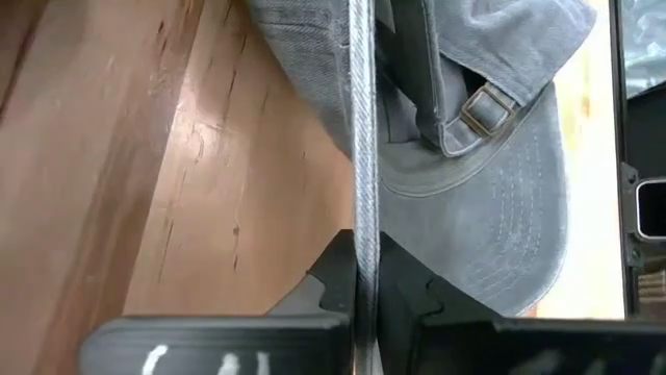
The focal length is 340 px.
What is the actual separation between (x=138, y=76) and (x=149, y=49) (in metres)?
0.012

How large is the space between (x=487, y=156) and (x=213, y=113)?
130 millimetres

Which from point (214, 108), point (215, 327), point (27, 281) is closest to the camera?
point (215, 327)

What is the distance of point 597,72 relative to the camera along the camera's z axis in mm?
272

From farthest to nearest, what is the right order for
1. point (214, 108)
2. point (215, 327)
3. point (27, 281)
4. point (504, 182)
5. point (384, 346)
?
point (504, 182)
point (214, 108)
point (27, 281)
point (384, 346)
point (215, 327)

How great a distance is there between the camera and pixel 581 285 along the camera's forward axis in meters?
0.224

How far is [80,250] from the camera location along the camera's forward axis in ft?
0.352

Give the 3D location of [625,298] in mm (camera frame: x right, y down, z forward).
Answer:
(215, 80, 246)

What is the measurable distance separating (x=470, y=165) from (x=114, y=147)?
15.2 cm

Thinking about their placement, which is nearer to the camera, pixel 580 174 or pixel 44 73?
pixel 44 73

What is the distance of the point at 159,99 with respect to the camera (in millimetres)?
124

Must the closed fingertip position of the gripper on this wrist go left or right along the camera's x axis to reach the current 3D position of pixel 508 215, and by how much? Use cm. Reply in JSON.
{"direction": "right", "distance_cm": 7.6}

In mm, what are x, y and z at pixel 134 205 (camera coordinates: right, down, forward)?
(-69, 5, 116)

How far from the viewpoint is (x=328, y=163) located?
15.2cm

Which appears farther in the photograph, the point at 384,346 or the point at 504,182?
the point at 504,182

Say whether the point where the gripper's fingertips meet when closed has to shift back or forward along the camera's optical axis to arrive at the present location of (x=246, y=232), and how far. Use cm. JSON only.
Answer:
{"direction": "forward", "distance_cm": 2.2}

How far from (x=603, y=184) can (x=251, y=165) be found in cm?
26.5

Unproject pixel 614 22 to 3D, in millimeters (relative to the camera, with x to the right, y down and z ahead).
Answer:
(247, -149, 295)

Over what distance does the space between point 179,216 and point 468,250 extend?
0.424ft

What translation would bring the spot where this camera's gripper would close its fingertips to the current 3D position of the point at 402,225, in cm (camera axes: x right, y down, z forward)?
(2.0, -0.3, 4.1)

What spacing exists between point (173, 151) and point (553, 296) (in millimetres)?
229

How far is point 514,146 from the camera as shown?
0.559 ft

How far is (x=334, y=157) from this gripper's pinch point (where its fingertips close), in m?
0.057

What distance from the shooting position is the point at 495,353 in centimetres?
3.7

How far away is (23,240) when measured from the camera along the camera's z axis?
0.102 metres

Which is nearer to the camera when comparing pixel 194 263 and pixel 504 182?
pixel 194 263

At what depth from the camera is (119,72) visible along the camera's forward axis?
11.9 centimetres
